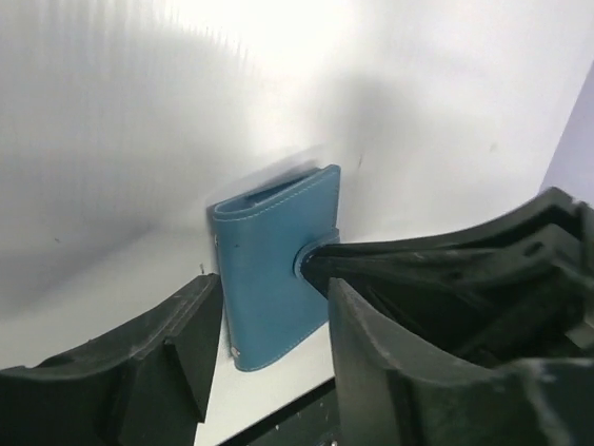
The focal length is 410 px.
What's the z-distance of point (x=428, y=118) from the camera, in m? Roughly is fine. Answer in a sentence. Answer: From where the picture was taken, point (x=428, y=118) is about 0.31 m away.
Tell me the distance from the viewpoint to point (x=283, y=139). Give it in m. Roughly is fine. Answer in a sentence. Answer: Point (x=283, y=139) sits 0.21 m from the camera.
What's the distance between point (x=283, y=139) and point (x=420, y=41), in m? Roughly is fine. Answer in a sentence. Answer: The real-world distance between point (x=283, y=139) and point (x=420, y=41) is approximately 0.12 m.
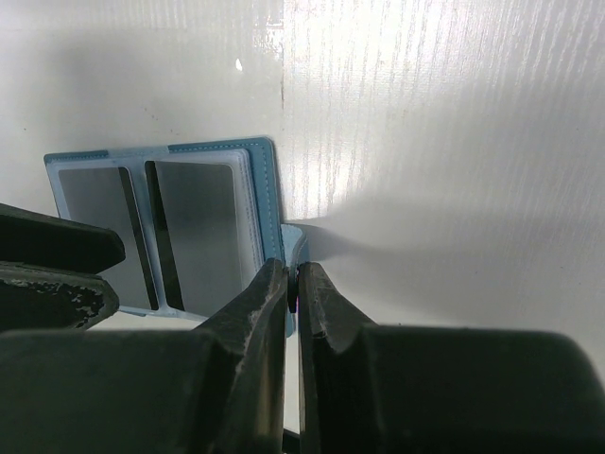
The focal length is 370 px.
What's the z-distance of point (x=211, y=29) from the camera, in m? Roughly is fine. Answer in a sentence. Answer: From where the picture was taken, point (x=211, y=29) is about 0.16 m away.
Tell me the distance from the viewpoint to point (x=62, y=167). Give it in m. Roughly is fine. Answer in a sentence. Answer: Point (x=62, y=167) sits 0.22 m from the camera.
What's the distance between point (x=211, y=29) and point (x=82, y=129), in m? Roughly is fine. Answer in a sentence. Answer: The real-world distance between point (x=211, y=29) and point (x=82, y=129) is approximately 0.10 m.
